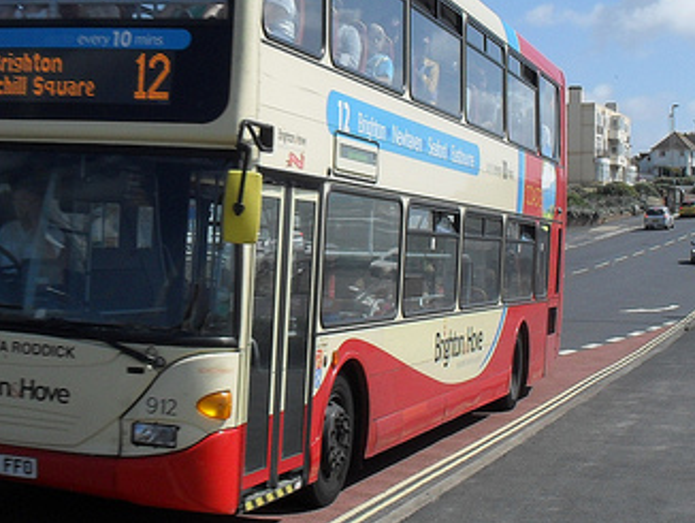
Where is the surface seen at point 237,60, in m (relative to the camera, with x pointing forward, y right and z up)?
(7.39, -0.64, 1.17)

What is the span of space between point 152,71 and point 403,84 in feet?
11.8

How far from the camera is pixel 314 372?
8.73 metres

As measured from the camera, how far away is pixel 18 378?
292 inches

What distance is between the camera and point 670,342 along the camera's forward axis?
27.8 meters

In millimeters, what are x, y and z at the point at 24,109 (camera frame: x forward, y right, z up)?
(7574, -1948, 912)

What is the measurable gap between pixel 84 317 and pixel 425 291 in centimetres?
473

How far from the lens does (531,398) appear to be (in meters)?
17.8

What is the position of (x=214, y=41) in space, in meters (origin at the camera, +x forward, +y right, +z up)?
(7.43, -0.78, 1.29)

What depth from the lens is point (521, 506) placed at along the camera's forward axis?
9915 mm

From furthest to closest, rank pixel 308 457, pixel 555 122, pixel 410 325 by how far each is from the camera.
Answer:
1. pixel 555 122
2. pixel 410 325
3. pixel 308 457

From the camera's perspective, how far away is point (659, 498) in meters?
10.3

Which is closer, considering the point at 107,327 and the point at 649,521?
the point at 107,327

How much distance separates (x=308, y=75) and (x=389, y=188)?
2.05 meters

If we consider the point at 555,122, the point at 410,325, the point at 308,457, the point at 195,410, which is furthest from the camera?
the point at 555,122

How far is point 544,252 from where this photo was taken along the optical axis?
56.3 feet

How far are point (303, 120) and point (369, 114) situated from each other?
145cm

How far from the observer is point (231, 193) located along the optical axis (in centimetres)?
701

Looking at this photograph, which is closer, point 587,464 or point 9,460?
point 9,460

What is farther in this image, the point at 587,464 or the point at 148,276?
the point at 587,464

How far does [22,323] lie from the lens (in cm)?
743

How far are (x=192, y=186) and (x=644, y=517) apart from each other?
4398 mm

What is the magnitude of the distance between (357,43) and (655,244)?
2633 inches
